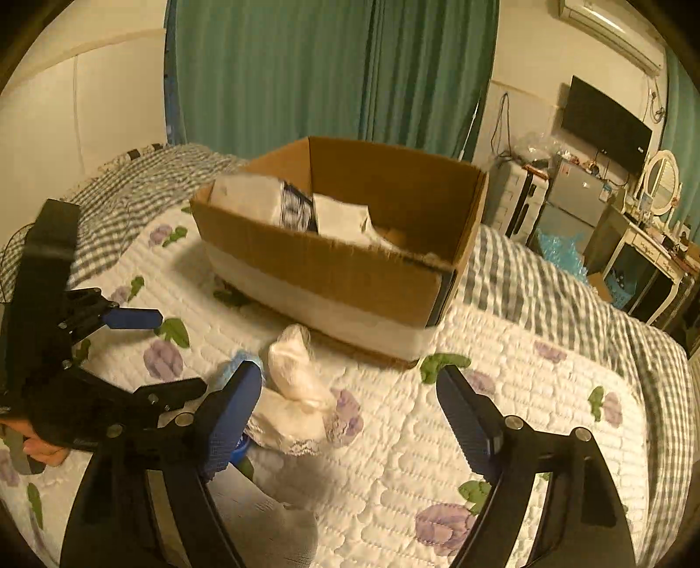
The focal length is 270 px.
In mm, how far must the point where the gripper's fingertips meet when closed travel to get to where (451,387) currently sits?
56

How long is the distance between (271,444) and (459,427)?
0.102 m

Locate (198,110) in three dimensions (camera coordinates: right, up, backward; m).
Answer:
(-0.593, 0.723, -0.761)

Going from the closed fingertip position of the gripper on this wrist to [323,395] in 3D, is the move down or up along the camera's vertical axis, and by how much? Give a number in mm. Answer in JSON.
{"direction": "down", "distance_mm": 25}

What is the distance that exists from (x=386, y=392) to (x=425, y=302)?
0.296ft

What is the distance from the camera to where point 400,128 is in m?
1.775

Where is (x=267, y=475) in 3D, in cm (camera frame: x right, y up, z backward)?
(-5.5, -12.3, -14.6)

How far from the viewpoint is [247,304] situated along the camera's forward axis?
252 mm

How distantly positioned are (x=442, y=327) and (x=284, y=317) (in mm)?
147

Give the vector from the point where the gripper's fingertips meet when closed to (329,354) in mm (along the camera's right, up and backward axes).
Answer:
(-17, -13, -86)

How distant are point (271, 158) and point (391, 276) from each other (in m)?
0.210

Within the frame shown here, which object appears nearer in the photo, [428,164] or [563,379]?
[563,379]

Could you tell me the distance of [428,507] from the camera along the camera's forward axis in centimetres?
13.1

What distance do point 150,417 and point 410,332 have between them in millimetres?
166

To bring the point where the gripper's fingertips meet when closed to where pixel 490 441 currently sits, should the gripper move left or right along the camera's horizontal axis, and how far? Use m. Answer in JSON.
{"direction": "right", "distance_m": 0.036}

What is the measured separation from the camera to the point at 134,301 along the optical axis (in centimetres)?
24.2

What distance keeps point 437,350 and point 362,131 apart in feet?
6.829

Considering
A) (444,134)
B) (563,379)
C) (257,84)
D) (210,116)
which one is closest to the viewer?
(563,379)

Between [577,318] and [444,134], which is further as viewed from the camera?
[444,134]

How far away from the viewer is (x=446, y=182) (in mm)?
258

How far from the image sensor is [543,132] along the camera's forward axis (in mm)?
1208

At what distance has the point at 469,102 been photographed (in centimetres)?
142.5

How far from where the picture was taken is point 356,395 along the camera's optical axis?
192 mm

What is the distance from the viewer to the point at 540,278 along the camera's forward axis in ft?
1.019

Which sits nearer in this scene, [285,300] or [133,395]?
[133,395]

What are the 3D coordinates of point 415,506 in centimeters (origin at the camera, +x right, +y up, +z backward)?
(4.4, -14.0, -13.2)

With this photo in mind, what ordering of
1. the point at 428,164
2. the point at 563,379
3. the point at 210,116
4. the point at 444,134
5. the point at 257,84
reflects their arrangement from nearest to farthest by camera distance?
the point at 563,379 → the point at 428,164 → the point at 210,116 → the point at 257,84 → the point at 444,134
